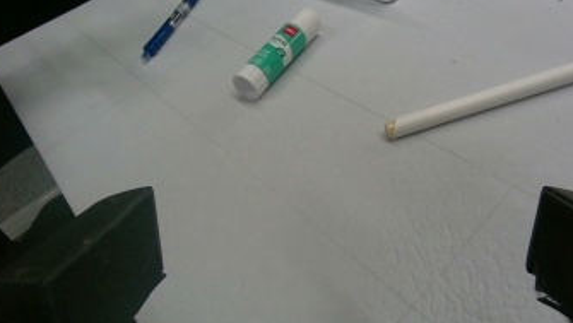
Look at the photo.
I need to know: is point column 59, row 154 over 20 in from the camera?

No

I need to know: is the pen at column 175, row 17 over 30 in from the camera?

No

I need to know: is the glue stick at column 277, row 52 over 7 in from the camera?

Yes

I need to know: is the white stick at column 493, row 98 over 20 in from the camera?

No

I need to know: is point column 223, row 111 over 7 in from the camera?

Yes

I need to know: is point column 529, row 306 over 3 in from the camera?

Yes

